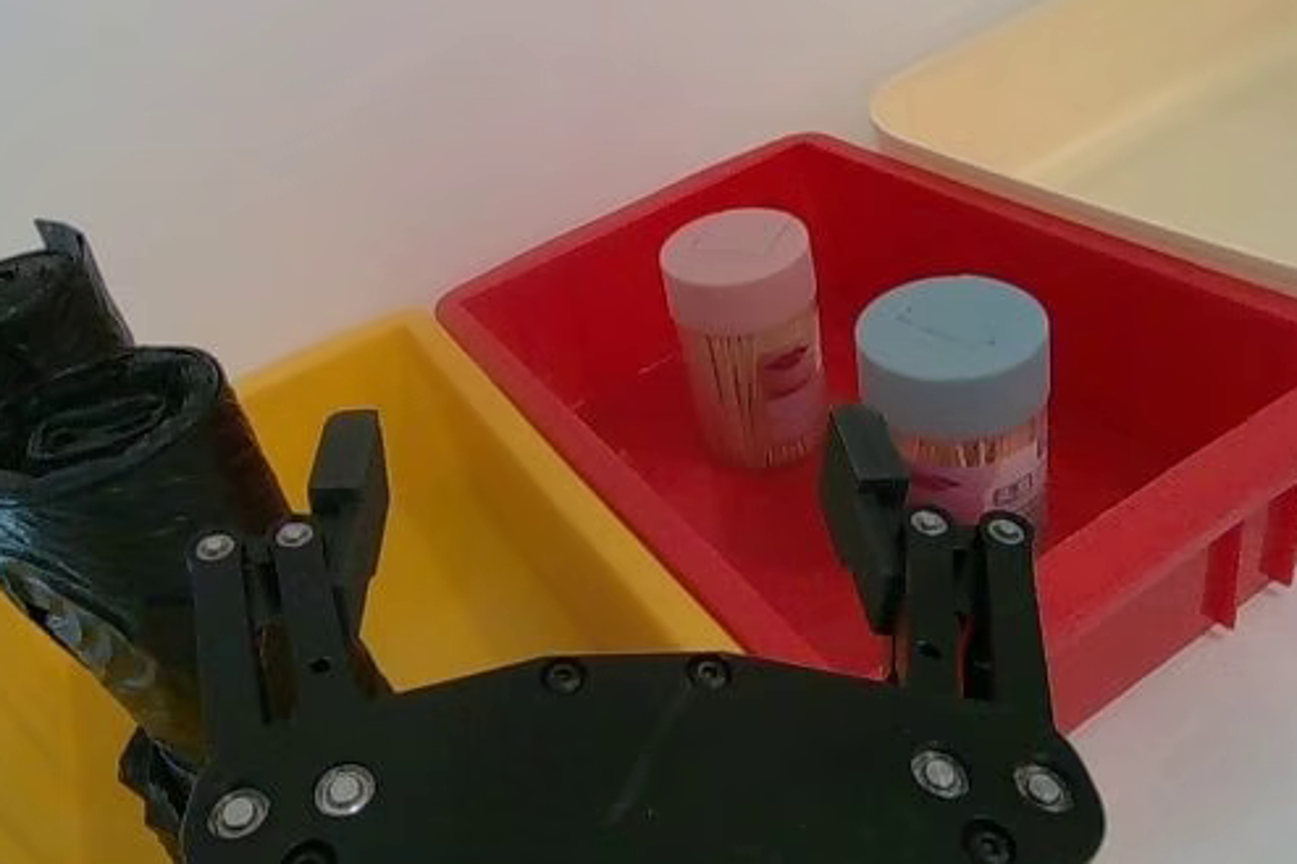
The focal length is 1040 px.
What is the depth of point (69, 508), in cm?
17.4
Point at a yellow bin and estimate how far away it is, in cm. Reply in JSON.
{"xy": [505, 497], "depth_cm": 34.8}
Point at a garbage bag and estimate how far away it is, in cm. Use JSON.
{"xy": [111, 497], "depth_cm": 17.5}
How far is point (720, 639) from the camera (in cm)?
23.8
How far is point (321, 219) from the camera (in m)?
0.421
